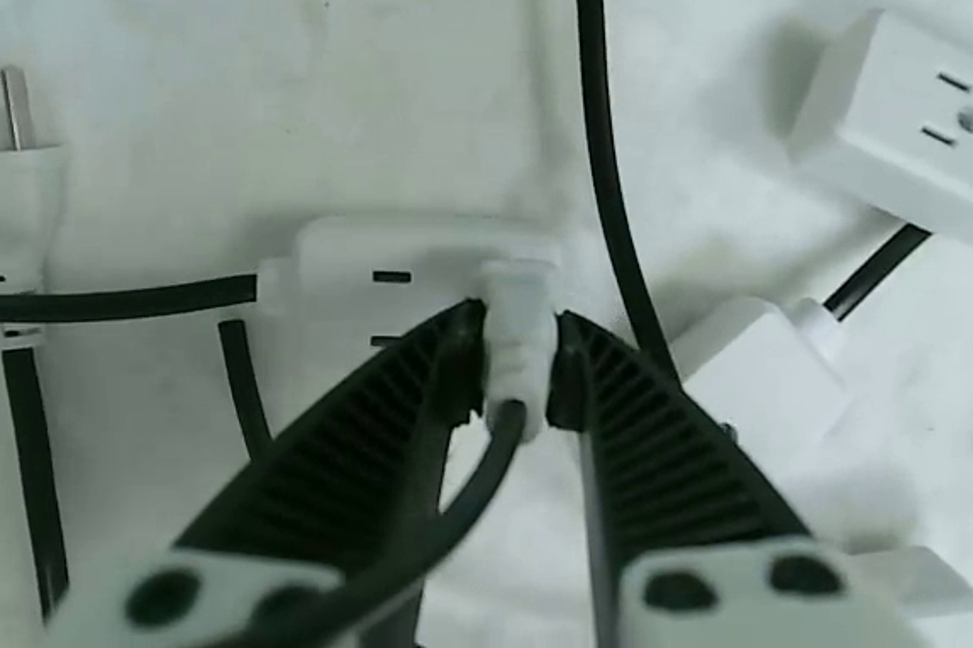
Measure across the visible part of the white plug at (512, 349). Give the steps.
Physical span ≈ 1.1 cm
Opposite edges: (486, 350), (555, 349)
Apparent span = √((555 - 486)² + (350 - 349)²) = 69 px
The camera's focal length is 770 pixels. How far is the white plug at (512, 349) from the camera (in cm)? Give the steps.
Depth = focal length · physical span / apparent span = 770 · 1.1 / 69 = 12.3 cm
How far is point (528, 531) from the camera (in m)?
0.16
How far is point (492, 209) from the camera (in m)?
0.16
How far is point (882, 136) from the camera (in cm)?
13.6
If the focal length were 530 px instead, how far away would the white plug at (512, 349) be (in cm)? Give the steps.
Depth = focal length · physical span / apparent span = 530 · 1.1 / 69 = 8.4 cm
